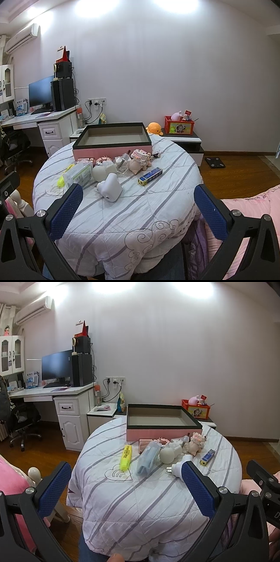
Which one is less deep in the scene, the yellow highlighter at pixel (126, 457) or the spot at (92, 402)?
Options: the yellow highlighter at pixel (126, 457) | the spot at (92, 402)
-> the yellow highlighter at pixel (126, 457)
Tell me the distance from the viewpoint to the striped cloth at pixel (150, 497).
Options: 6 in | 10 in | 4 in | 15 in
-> 10 in
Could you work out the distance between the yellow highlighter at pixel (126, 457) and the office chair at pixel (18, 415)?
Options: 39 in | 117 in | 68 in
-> 68 in
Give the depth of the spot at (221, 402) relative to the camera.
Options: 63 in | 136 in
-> 63 in
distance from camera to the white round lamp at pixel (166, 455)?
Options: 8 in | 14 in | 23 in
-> 14 in
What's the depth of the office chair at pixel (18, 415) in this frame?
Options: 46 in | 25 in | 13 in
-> 46 in
